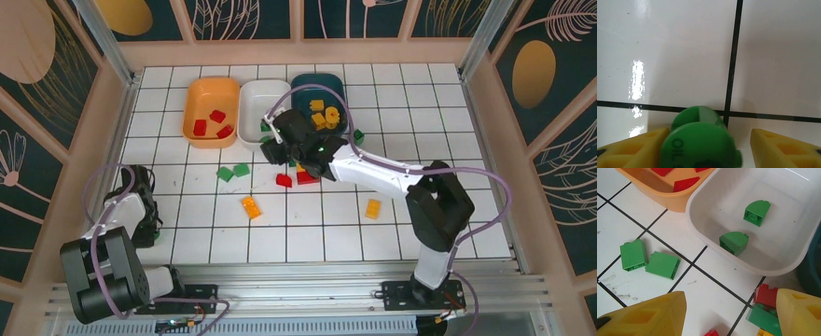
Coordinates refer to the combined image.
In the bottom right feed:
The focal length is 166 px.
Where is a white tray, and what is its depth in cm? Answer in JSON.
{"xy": [790, 181], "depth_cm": 31.6}
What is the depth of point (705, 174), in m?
0.24
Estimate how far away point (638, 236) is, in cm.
26.9
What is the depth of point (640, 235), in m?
0.27
